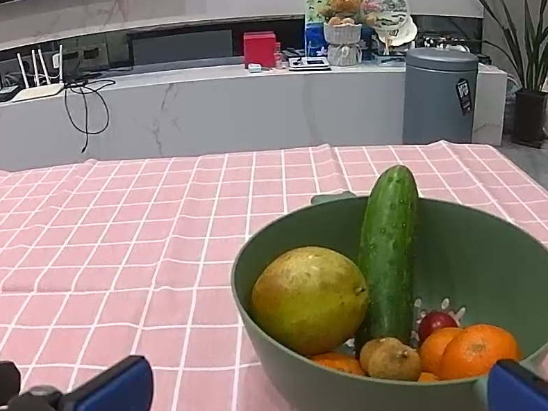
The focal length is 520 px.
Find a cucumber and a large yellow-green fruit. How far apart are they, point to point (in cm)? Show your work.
Cucumber: at (389, 250), depth: about 32.6 cm
Large yellow-green fruit: at (309, 300), depth: about 27.8 cm
Offset across the image: about 5.5 cm
Depth offset = 32.6 - 27.8 = 4.8 cm
Total distance = sqrt(offset across the image^2 + depth offset^2) = sqrt(5.5^2 + 4.8^2) = 7.3 cm
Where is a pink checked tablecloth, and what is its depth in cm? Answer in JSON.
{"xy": [52, 271], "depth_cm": 44.0}
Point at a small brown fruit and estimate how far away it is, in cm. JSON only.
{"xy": [390, 359], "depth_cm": 25.4}
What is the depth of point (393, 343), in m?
0.27
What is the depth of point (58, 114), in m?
1.68
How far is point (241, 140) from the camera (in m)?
1.83
